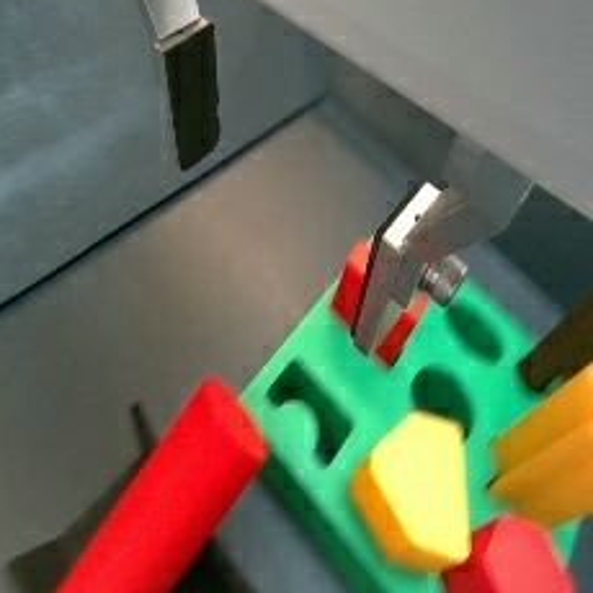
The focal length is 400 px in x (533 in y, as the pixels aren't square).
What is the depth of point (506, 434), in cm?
29.8
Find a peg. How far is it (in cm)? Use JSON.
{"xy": [166, 504], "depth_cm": 21.2}
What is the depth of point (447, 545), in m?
0.23
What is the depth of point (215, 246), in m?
0.43
